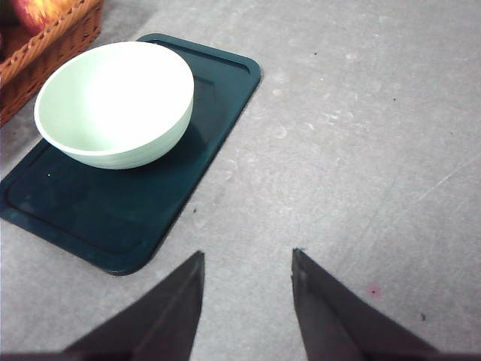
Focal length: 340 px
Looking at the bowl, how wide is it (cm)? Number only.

13.1

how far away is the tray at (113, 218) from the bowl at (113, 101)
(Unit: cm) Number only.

12.1

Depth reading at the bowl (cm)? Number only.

33.9

